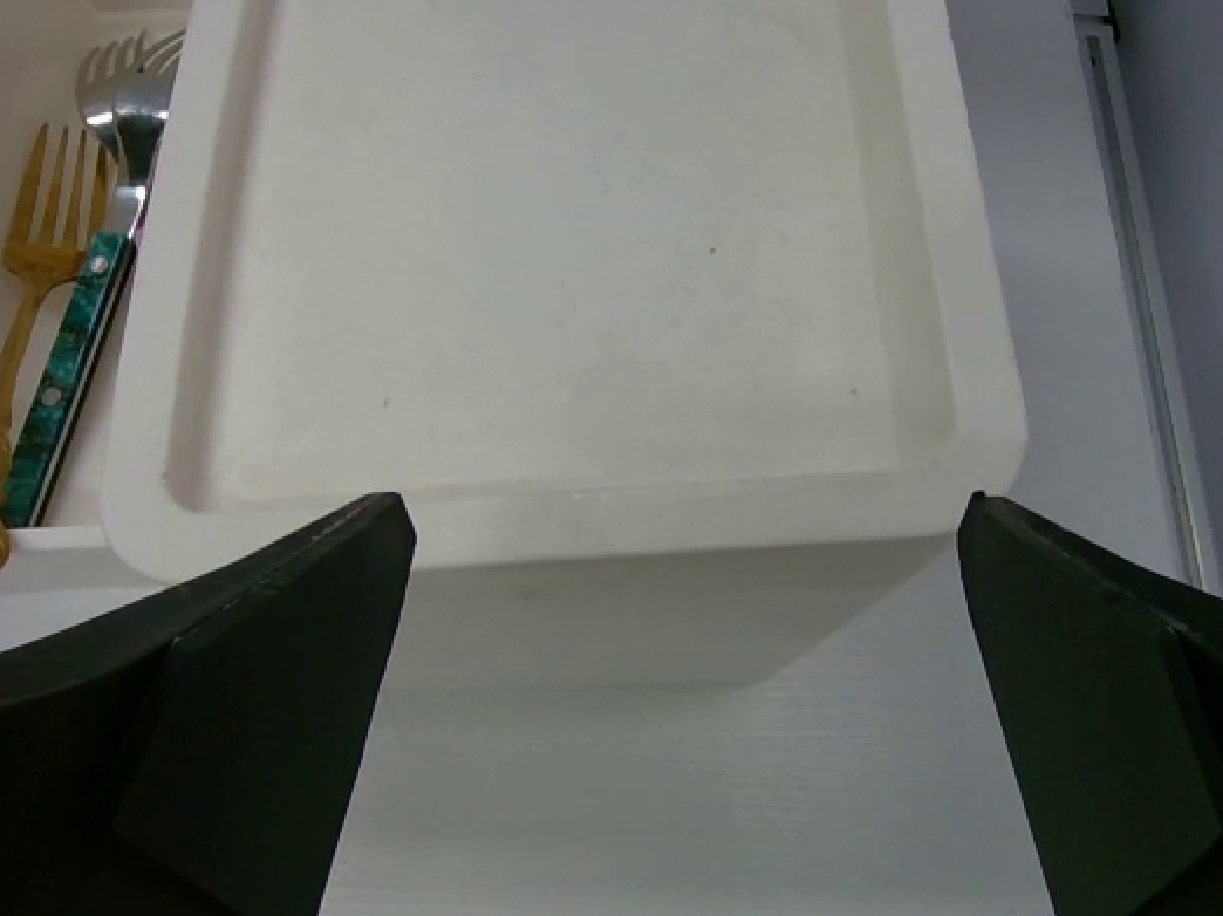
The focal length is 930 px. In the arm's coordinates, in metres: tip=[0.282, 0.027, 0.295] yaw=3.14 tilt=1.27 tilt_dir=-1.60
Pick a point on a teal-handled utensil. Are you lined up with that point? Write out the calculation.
Teal-handled utensil: pixel (69, 390)
Going straight down, the gripper lands at: (669, 559)
Error right in the image ≈ -0.183 m
Error up in the image ≈ 0.072 m
Image right, in the arm's axes = (cos(yaw), sin(yaw)) = (cos(3.14), sin(3.14)) = (-1.000, 0.002)
Image up, in the arm's axes = (-sin(yaw), cos(yaw)) = (-0.002, -1.000)
Move = error right × image right + error up × image up = -0.183 × (-1.000, 0.002) + 0.072 × (-0.002, -1.000) = (0.183, -0.072) m
Goal = tip + move = (0.282, 0.027) + (0.183, -0.072) = (0.465, -0.045) m
Length of the move = √(0.183² + (-0.072)²) = 0.197 m
Lined up (within 0.02 m)? 0.197 ≥ 0.02, so no
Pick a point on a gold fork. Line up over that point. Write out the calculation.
Gold fork: pixel (43, 263)
Going straight down, the gripper lands at: (669, 559)
Error right in the image ≈ -0.198 m
Error up in the image ≈ 0.114 m
Image right, in the arm's axes = (cos(yaw), sin(yaw)) = (cos(3.14), sin(3.14)) = (-1.000, 0.002)
Image up, in the arm's axes = (-sin(yaw), cos(yaw)) = (-0.002, -1.000)
Move = error right × image right + error up × image up = -0.198 × (-1.000, 0.002) + 0.114 × (-0.002, -1.000) = (0.198, -0.114) m
Goal = tip + move = (0.282, 0.027) + (0.198, -0.114) = (0.480, -0.087) m
Length of the move = √(0.198² + (-0.114)²) = 0.228 m
Lined up before moving (within 0.02 m)? 0.228 ≥ 0.02, so no
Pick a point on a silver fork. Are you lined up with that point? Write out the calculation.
Silver fork: pixel (125, 83)
Going straight down, the gripper lands at: (669, 559)
Error right in the image ≈ -0.187 m
Error up in the image ≈ 0.185 m
Image right, in the arm's axes = (cos(yaw), sin(yaw)) = (cos(3.14), sin(3.14)) = (-1.000, 0.002)
Image up, in the arm's axes = (-sin(yaw), cos(yaw)) = (-0.002, -1.000)
Move = error right × image right + error up × image up = -0.187 × (-1.000, 0.002) + 0.185 × (-0.002, -1.000) = (0.187, -0.185) m
Goal = tip + move = (0.282, 0.027) + (0.187, -0.185) = (0.469, -0.158) m
Length of the move = √(0.187² + (-0.185)²) = 0.263 m
Lined up (within 0.02 m)? 0.263 ≥ 0.02, so no
